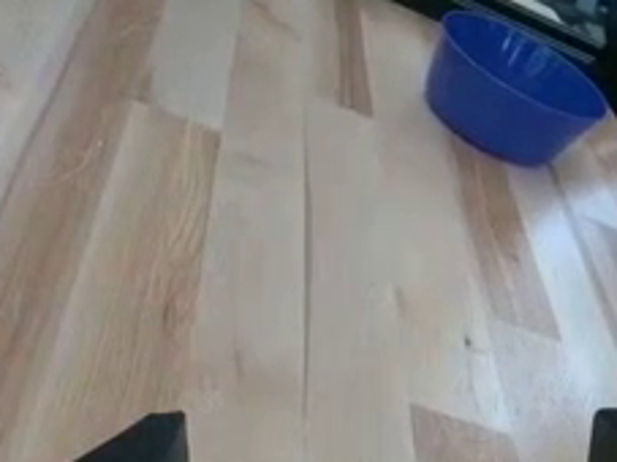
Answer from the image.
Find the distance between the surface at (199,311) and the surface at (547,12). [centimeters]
Around 59.6 centimeters
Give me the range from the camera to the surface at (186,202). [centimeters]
Around 37.7 centimeters
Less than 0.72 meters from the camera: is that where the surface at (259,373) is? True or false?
True
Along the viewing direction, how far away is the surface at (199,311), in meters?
Around 0.326 meters
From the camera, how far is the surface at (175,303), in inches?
Around 12.7 inches
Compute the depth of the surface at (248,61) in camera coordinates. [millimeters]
Around 512 millimeters
